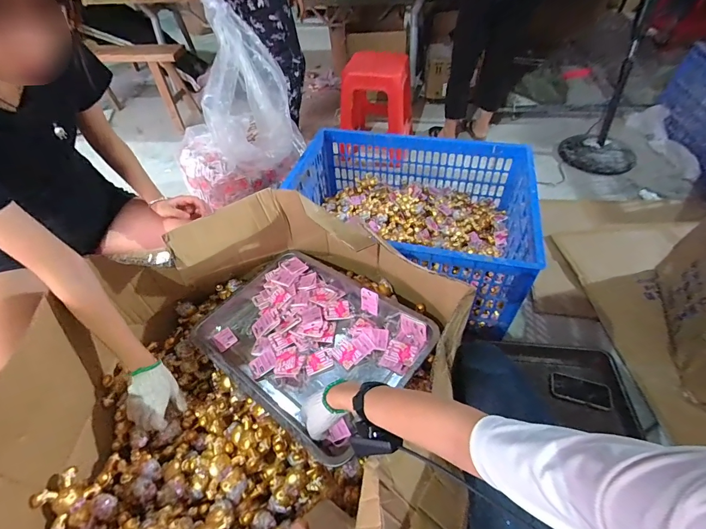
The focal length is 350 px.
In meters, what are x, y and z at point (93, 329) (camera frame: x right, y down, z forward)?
(-0.475, 0.119, 0.650)

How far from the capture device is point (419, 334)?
0.730m

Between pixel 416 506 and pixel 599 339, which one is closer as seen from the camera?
pixel 416 506

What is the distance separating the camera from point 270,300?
871mm

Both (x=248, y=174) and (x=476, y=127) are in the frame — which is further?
(x=476, y=127)

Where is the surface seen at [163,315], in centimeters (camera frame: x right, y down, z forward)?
(-47.0, 12.6, 88.0)

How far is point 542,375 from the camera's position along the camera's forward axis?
3.630 ft

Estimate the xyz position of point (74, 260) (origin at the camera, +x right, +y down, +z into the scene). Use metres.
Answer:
(-0.480, -0.006, 0.611)

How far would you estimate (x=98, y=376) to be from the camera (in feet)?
2.390

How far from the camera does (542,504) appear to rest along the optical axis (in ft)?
0.947

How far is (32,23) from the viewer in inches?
17.35

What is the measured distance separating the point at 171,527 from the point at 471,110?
86.39 inches

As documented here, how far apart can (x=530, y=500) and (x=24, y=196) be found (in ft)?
2.848

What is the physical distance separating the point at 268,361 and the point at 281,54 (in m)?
1.466

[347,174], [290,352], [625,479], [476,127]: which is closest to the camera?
[625,479]

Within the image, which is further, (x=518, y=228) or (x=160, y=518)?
(x=518, y=228)

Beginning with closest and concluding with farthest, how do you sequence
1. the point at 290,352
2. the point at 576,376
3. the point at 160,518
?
the point at 160,518 < the point at 290,352 < the point at 576,376

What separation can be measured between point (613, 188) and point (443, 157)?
31.64 inches

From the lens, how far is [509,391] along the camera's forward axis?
0.563 meters

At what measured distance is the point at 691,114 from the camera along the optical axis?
1420 millimetres

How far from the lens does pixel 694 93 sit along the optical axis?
1467mm

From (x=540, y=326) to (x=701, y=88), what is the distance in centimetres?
118.6

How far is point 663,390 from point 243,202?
1.295m
